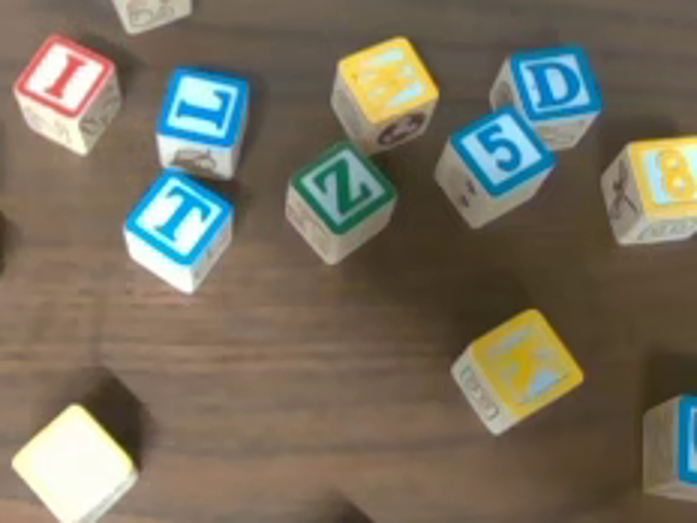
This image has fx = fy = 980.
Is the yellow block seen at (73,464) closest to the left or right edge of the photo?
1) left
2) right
1
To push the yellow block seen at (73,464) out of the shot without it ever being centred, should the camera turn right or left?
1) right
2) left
1
